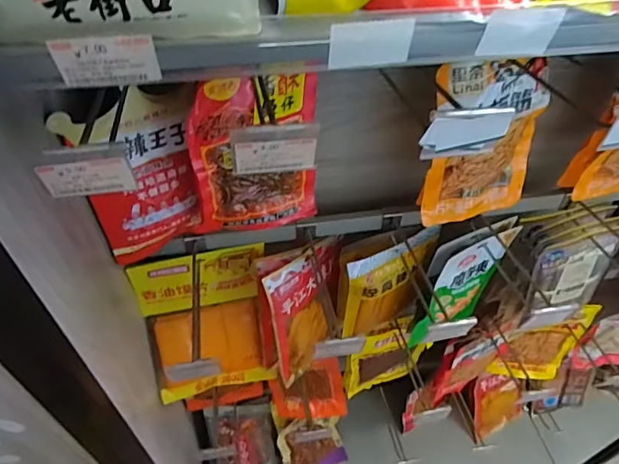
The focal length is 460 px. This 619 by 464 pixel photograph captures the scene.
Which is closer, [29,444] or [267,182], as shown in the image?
[29,444]

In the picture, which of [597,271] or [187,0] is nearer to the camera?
[187,0]

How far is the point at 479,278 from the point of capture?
31.85 inches

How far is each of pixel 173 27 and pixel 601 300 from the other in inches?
40.59

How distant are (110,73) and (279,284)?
452 millimetres

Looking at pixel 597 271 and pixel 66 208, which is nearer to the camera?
pixel 66 208

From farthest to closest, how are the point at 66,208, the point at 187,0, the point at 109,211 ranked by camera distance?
the point at 109,211 > the point at 66,208 > the point at 187,0

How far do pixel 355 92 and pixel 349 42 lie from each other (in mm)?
347

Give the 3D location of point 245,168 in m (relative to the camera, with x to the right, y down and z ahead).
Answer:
(-0.045, -0.045, 0.329)

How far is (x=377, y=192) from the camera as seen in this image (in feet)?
2.370

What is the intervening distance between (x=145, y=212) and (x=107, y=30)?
34.4cm

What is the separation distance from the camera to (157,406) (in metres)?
0.797

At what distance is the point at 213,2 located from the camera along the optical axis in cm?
26.6

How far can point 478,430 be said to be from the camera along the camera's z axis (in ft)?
4.148

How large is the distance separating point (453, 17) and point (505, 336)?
2.486ft

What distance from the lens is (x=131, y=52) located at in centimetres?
26.4

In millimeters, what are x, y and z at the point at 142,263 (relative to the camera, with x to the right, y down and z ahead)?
(-243, 46, 677)

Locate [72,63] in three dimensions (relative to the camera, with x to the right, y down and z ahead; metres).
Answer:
(-0.134, -0.096, 0.263)

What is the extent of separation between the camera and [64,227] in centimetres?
45.3

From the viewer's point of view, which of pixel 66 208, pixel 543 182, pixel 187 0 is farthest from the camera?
pixel 543 182

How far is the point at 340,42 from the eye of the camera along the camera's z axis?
0.936 ft

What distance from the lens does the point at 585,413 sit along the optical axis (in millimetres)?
1357

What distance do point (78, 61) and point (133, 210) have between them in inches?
12.91
